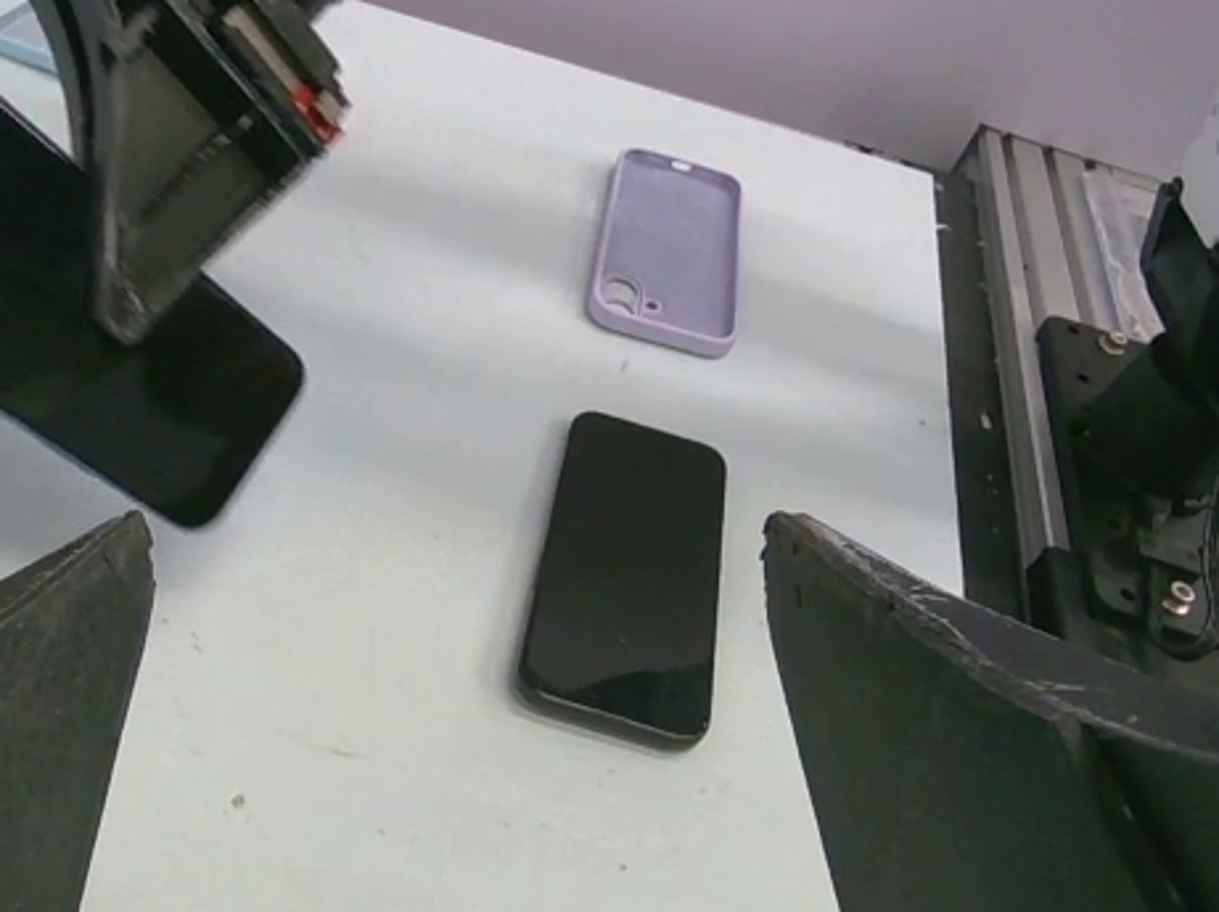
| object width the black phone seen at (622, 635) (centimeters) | 7.1 |
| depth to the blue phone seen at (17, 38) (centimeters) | 59.3 |
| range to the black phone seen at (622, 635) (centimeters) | 38.4 |
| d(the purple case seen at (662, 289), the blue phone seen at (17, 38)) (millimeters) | 397 |
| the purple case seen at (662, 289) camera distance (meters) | 0.531 |
